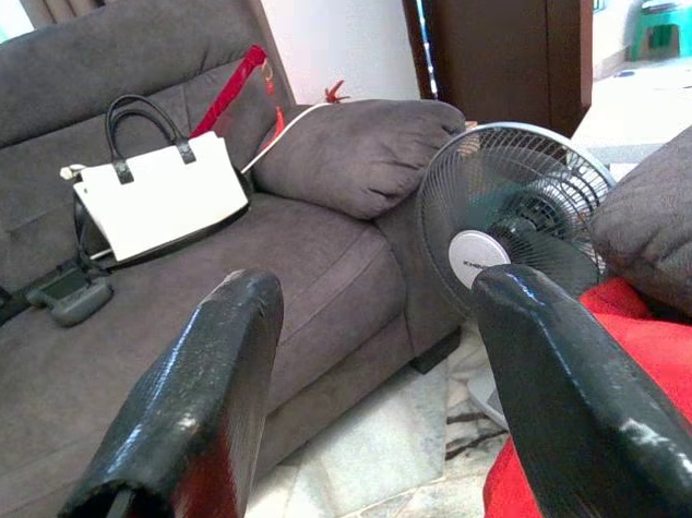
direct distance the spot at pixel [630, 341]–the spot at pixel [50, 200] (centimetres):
103.5
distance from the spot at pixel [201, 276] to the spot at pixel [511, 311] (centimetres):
69.6
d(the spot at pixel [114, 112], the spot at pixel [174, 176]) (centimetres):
25.7
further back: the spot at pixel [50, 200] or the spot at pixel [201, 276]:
spot at pixel [50, 200]
